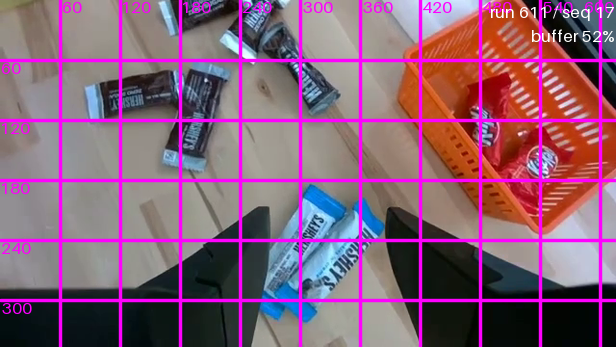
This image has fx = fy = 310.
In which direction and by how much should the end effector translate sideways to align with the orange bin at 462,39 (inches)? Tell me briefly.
4.5 in right, more or less.
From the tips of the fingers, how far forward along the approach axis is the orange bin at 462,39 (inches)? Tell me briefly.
Approximately 6.9 in.
